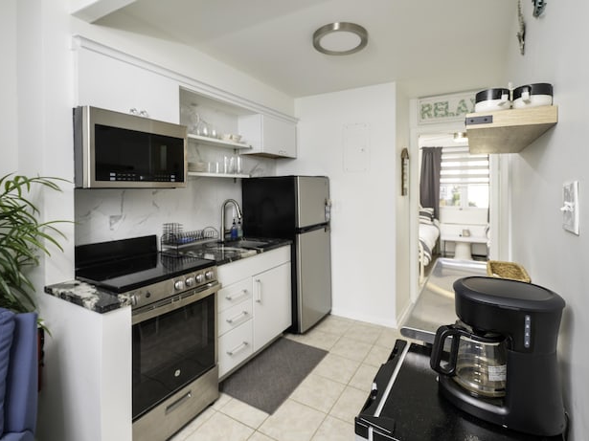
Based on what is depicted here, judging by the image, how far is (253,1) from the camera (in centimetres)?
187

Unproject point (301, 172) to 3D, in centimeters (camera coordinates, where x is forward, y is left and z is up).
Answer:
(375, -8, 55)

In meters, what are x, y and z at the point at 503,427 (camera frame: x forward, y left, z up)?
(0.77, -0.49, -0.49)

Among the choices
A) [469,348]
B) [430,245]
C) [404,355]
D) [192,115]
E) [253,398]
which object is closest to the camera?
[469,348]

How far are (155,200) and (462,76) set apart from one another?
296cm

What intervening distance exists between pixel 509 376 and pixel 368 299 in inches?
107

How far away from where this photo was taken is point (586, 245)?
26.4 inches

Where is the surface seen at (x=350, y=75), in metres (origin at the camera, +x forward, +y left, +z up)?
(3.01, -0.51, 1.35)

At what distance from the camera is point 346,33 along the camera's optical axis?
214cm

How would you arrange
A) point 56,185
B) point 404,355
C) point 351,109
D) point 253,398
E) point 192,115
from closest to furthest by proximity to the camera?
point 404,355, point 56,185, point 253,398, point 192,115, point 351,109

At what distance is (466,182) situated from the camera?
21.8 ft

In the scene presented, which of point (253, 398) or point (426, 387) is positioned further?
point (253, 398)

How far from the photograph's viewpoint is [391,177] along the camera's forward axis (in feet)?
10.7

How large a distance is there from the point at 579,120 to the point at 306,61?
2.36 m

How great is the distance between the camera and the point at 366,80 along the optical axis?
10.4 feet

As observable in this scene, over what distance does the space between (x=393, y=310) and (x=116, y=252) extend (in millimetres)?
2586

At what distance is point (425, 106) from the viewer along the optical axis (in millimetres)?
3719

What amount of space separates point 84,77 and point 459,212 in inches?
263

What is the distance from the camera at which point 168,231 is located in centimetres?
256

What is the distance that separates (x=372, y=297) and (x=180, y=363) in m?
2.14

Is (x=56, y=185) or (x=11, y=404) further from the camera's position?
(x=56, y=185)

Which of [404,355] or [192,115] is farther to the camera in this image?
[192,115]

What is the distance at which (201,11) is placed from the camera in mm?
1969
